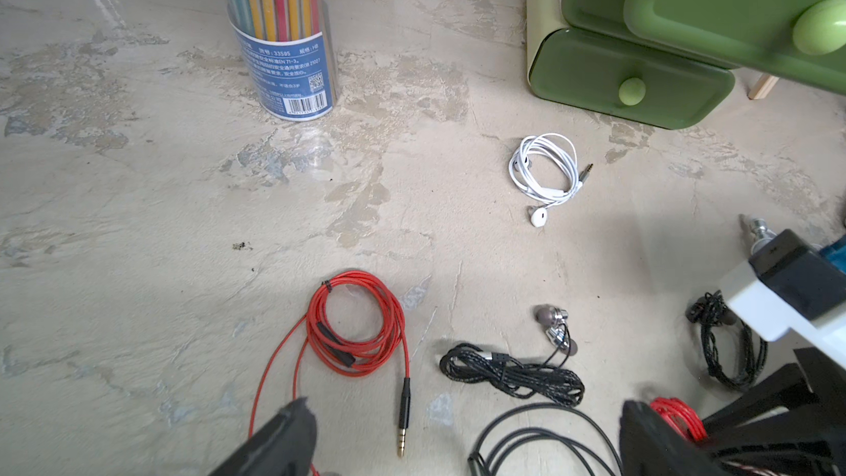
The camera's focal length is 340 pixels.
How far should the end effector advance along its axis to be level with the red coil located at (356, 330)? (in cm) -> 10.8 centimetres.
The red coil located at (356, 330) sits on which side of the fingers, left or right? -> Left.
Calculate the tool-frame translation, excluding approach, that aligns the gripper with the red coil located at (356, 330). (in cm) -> 7.4 centimetres to the left, 7.1 centimetres down.
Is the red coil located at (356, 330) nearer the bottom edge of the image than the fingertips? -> No.
